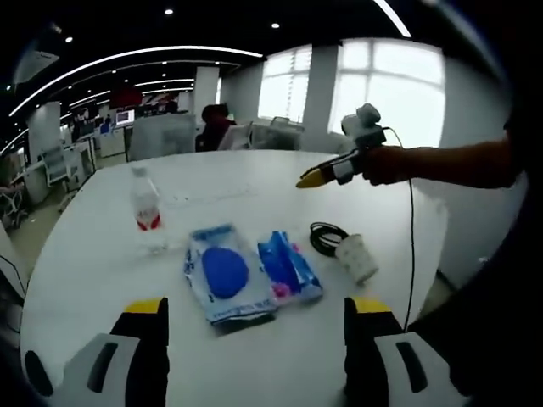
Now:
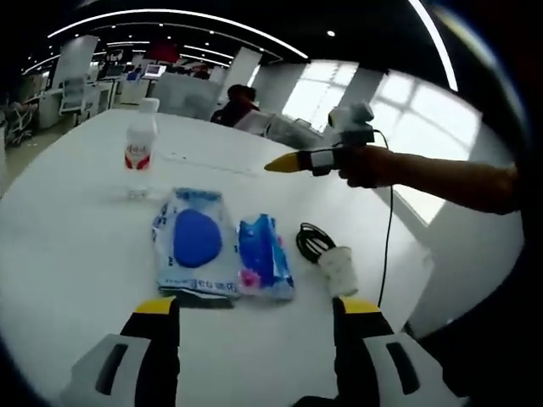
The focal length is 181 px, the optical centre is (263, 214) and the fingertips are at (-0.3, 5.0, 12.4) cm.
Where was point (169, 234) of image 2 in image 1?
[201, 276]
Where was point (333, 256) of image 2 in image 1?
[346, 246]
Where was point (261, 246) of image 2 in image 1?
[281, 260]
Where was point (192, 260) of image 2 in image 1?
[228, 291]
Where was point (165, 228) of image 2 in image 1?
[195, 272]
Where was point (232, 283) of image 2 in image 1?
[267, 300]
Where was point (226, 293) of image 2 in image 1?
[265, 310]
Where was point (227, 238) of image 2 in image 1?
[251, 262]
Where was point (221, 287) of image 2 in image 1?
[260, 306]
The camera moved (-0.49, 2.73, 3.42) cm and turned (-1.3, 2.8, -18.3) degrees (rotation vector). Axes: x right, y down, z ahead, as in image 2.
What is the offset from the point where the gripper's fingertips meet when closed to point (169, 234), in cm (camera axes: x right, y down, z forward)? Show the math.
Same point in image 1: (201, 276)
Lens distortion: too large to triangulate
Depth: about 24.1 cm
Right of the camera: about -14.1 cm
Down from the camera: about 3.0 cm
From the fingertips = (right, down, depth) - fingertips = (-14.1, 3.0, 24.1) - (-0.3, 5.0, 12.4) = (-13.8, -2.0, 11.7) cm
Would the fingertips close on that exact spot? no
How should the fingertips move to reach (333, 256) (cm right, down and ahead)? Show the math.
Same point in image 1: (346, 246)
Lens distortion: too large to triangulate
Depth: about 30.9 cm
Right of the camera: about 12.7 cm
Down from the camera: about 7.8 cm
From the fingertips = (right, down, depth) - fingertips = (12.7, 7.8, 30.9) - (-0.3, 5.0, 12.4) = (13.0, 2.8, 18.5) cm
Would the fingertips close on that exact spot? no
